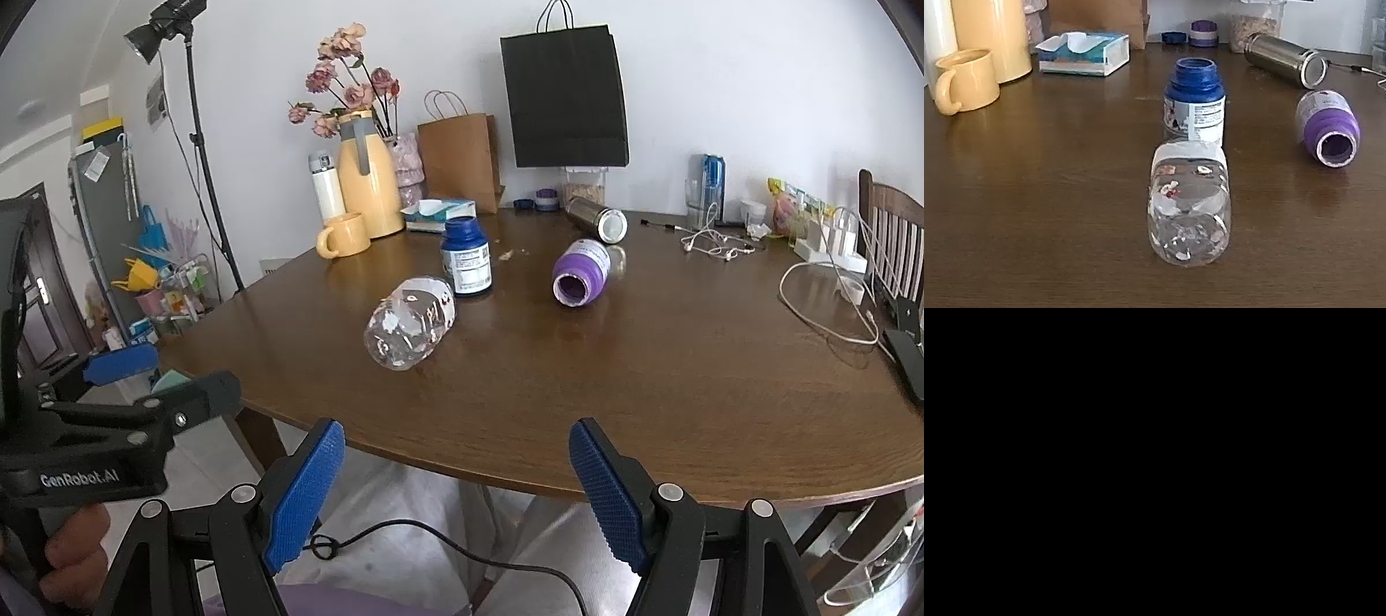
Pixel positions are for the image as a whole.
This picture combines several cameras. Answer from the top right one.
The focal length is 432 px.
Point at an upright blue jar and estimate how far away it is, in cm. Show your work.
Position in the image: (1195, 104)
Edges: (1163, 98), (1225, 103)
Span in pixels = sqrt((1225 - 1163)^2 + (103 - 98)^2) = 62 px
Actual span: about 6.3 cm
Depth = focal length * actual span / span in pixels = 432 * 6.3 / 62 = 43.9 cm
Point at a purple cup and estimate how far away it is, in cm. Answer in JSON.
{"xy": [1327, 119], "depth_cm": 41.0}
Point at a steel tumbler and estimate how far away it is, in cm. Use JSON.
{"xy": [1285, 60], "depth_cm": 63.8}
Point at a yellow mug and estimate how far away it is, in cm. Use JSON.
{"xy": [966, 80], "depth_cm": 56.6}
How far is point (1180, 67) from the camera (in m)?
0.411
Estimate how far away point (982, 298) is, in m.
0.294
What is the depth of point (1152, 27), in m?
0.879
